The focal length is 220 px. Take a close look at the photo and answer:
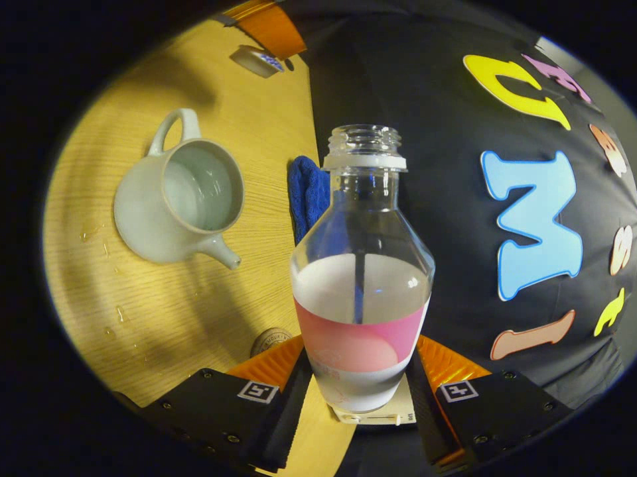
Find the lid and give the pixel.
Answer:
(257, 61)

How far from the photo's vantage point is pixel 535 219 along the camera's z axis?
0.256 metres

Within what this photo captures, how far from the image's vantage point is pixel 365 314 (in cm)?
6.4

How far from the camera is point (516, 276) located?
11.23 inches

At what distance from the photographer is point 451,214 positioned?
0.329 m

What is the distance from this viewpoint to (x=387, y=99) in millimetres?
342

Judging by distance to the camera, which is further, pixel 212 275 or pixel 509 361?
pixel 509 361

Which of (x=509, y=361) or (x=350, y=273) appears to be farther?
(x=509, y=361)

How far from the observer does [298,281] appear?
75mm

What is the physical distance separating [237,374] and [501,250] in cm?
45.6

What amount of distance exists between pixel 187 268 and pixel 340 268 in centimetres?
14.5

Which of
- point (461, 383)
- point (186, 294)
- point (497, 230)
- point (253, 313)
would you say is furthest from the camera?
point (497, 230)

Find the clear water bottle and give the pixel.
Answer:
(361, 265)

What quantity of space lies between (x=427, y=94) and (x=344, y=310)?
499 millimetres

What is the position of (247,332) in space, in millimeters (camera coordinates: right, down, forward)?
(-78, 107, 190)

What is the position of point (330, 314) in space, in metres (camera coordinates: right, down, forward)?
(0.003, 0.029, 0.068)

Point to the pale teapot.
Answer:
(180, 205)

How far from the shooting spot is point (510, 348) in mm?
298

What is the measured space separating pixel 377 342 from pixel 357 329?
0.037 feet

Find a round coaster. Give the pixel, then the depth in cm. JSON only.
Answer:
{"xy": [271, 339], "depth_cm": 20.6}

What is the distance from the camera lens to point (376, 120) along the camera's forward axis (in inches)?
14.17
